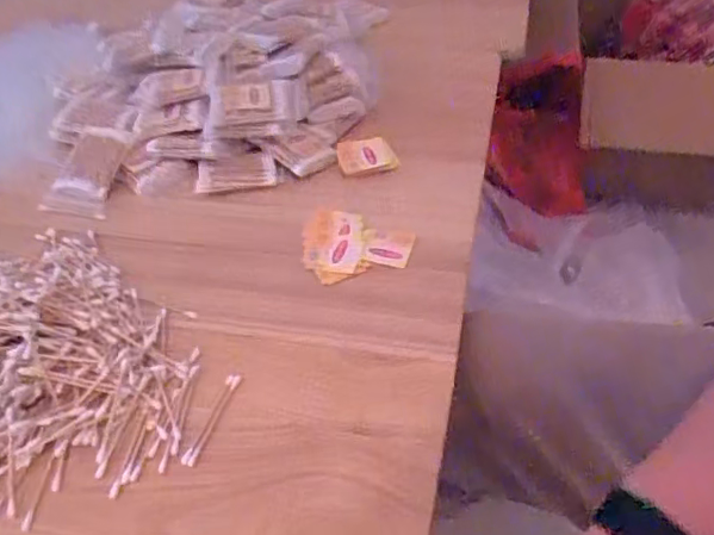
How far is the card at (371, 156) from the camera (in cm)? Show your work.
Opposite edges: (337, 161), (396, 154)
True span ≈ 5.8 cm
Apparent span = √((396 - 337)² + (161 - 154)²) = 59 px
Focal length ≈ 680 px
Distance = focal length × true span / apparent span = 680 × 5.8 / 59 = 66.8 cm
